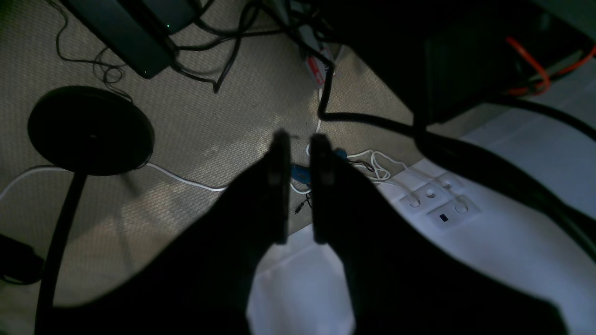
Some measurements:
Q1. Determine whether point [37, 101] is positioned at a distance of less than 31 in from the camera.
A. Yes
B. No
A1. A.

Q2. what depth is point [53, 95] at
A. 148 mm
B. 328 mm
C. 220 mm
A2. B.

